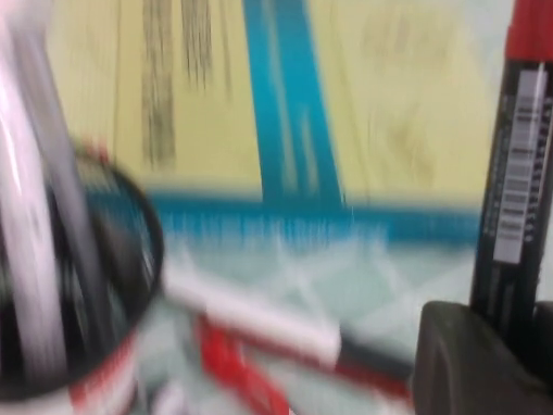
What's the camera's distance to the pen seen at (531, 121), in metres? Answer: 0.104 metres
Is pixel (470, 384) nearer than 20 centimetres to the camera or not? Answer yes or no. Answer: yes
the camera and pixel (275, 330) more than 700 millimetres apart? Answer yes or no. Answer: no
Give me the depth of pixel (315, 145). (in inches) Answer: 14.0 inches
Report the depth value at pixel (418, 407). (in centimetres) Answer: 11.6 centimetres
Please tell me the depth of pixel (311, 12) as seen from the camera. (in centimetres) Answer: 41.7 centimetres
